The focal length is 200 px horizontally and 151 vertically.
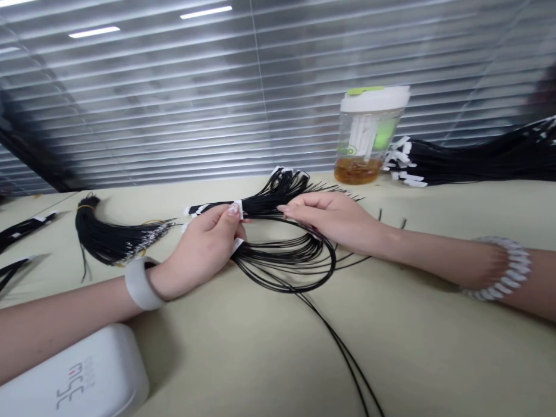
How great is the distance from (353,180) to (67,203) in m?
0.610

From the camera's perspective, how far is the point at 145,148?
1.392ft

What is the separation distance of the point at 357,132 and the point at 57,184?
0.712 meters

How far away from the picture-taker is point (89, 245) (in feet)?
0.873

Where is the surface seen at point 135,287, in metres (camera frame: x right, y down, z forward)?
(-0.117, 0.086, 0.149)

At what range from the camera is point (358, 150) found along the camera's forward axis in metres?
0.332

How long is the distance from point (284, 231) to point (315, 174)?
0.225 m

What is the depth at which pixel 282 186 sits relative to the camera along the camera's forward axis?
0.355m

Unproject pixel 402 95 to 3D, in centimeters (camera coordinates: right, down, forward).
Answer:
(16.2, -19.8, 27.3)

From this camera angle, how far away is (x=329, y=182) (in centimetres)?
37.4

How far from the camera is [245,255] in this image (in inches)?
8.00

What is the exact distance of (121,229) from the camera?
287 millimetres

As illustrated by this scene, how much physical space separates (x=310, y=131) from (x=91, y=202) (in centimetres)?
55.1

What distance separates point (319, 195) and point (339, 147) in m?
0.188

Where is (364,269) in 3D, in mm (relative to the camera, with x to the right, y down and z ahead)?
(86, 82, 206)

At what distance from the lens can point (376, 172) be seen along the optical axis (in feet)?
1.167

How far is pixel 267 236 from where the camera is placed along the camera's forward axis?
261 mm

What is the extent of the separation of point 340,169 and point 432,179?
0.478 ft
